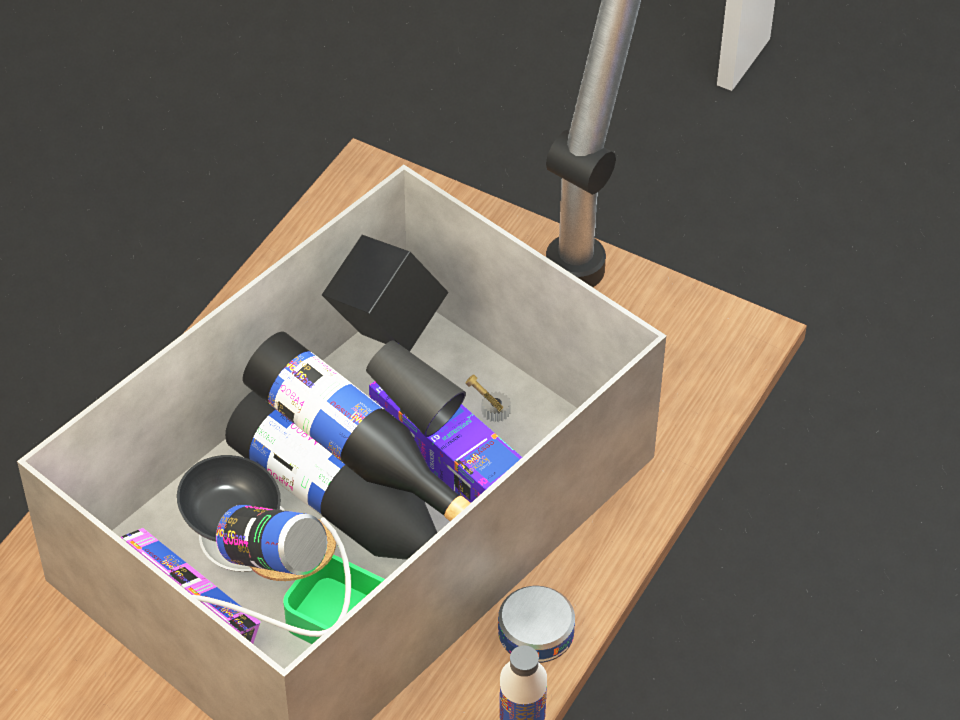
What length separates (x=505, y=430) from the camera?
9.104ft

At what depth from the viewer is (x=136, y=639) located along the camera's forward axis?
2.537m

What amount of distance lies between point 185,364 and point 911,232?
1.760m

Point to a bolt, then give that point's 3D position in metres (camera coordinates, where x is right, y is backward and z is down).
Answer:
[483,392], at (0.004, -2.761, 0.039)

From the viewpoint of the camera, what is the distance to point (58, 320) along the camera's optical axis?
3.848 m

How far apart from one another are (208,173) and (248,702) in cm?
181.1

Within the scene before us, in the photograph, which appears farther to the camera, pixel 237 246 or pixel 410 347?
pixel 237 246

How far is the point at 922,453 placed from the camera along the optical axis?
3.677 meters

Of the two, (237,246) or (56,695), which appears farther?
(237,246)

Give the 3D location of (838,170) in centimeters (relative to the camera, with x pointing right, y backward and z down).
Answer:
(63.0, -408.4, -33.3)

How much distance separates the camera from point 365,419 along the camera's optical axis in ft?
8.444

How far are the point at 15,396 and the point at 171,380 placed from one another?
120.7 cm

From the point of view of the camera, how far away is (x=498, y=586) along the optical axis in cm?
259.6

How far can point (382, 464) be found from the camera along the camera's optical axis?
256.2 centimetres

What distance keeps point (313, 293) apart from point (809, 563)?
1.128 metres

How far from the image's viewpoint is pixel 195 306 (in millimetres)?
3870

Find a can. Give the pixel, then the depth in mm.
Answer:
(537,621), 2560 mm

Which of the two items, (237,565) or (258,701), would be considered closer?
(258,701)

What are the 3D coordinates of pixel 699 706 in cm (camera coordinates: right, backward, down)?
(31.9, -337.4, 50.3)
